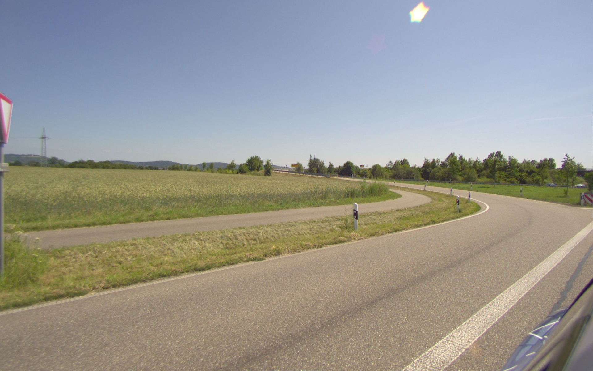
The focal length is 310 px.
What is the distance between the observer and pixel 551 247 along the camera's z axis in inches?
288

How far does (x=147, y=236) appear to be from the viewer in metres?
7.90

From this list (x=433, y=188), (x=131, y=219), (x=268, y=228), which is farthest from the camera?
(x=433, y=188)

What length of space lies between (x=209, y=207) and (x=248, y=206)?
1826mm

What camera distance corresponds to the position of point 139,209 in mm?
12432

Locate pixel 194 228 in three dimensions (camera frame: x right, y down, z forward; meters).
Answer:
(-3.12, 1.41, 9.73)

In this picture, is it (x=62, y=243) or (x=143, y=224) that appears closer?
(x=62, y=243)

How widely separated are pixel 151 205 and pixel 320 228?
7.43 meters

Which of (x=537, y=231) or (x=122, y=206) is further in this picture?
(x=122, y=206)

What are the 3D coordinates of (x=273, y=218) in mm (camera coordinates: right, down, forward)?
(-772, 1391, 12215)

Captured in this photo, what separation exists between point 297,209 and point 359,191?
9354 mm

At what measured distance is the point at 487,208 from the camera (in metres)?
19.7

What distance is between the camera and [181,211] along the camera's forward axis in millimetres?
12723

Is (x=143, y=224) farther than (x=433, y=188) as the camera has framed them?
No

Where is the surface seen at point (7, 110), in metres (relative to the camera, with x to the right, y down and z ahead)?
(-4.75, -1.15, 5.11)

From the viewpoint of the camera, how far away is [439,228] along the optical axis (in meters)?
10.7

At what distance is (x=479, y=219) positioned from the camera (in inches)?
515

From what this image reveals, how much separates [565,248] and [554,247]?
0.23 meters

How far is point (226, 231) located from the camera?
9046mm

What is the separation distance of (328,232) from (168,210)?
253 inches

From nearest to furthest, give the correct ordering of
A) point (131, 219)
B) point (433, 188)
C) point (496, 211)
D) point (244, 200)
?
point (131, 219) → point (244, 200) → point (496, 211) → point (433, 188)

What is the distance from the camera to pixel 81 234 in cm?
844

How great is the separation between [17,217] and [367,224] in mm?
12309
